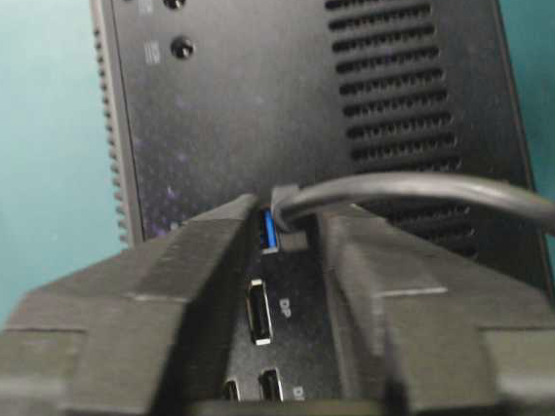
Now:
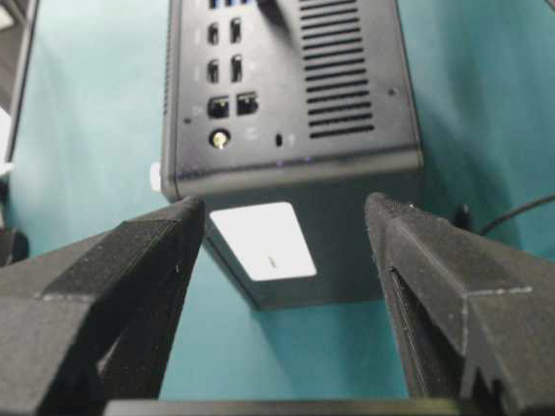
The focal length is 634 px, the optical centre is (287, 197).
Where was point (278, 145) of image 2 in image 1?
out of view
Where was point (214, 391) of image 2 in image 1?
out of view
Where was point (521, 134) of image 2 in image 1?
out of view
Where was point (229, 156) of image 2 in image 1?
out of view
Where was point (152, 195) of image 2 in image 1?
hidden
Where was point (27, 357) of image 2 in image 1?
on the gripper
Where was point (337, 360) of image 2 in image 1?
out of view
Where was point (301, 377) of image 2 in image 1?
out of view
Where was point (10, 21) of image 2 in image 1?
out of view
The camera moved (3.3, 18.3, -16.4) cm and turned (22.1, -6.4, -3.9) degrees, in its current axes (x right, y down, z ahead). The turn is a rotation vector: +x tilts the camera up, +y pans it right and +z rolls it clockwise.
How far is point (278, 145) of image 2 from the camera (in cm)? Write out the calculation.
Same point in image 1: out of view, so can't triangulate
Depth by eye ≈ 28.9 cm
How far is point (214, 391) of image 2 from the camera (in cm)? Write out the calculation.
Same point in image 1: out of view, so can't triangulate
Depth by eye ≈ 43.8 cm
